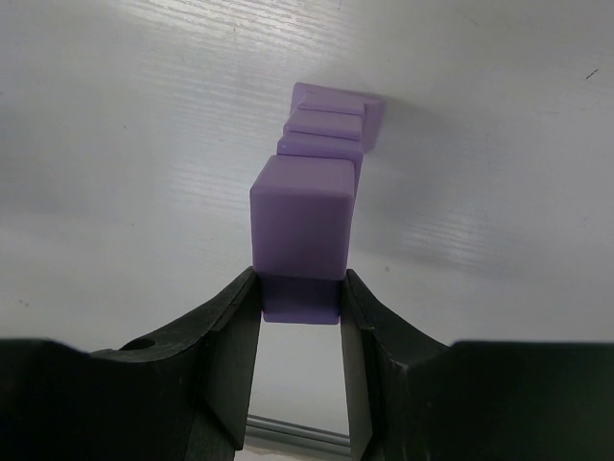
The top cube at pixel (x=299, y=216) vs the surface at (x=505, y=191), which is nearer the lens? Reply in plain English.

The top cube at pixel (x=299, y=216) is closer to the camera.

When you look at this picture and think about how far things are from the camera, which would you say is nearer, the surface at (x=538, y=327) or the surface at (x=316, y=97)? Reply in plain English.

The surface at (x=316, y=97), it seems.

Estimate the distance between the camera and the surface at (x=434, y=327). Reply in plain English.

The surface at (x=434, y=327) sits about 28.7 centimetres away.

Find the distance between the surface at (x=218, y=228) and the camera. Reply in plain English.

Approximately 26.4 centimetres.

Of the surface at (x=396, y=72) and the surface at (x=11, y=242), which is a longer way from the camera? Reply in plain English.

The surface at (x=11, y=242), by depth.

